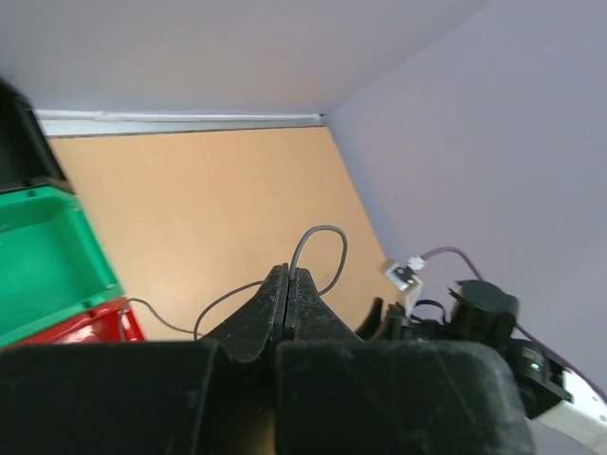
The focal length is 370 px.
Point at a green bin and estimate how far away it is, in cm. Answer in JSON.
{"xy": [58, 275], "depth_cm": 39.1}
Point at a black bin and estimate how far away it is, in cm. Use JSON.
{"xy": [28, 161], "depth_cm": 39.1}
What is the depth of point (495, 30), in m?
0.686
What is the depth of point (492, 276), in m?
0.803
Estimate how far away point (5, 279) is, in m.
0.357
